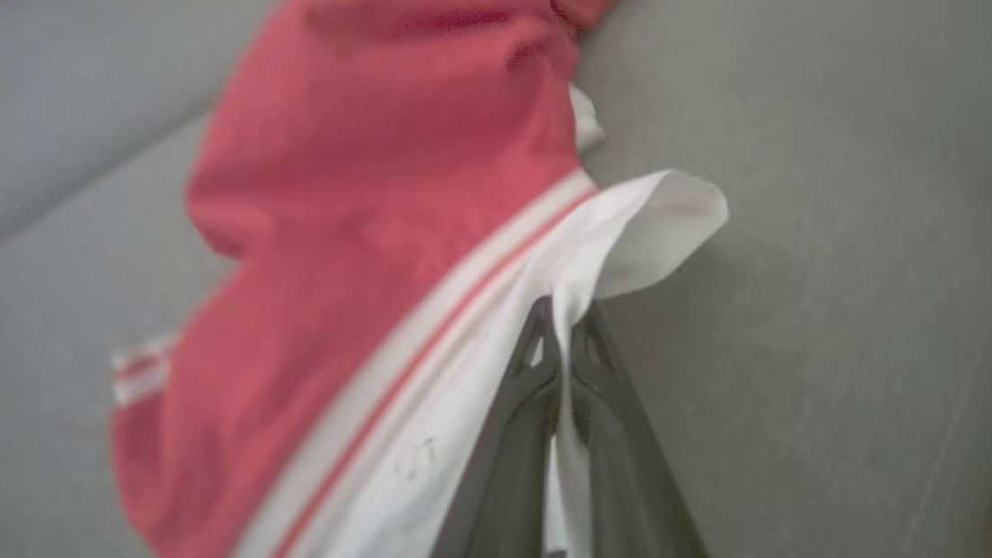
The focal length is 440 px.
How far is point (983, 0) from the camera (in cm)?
27.7
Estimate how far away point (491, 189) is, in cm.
16.5
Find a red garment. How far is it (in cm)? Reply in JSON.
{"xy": [392, 137], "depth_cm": 15.6}
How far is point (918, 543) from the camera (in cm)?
12.2
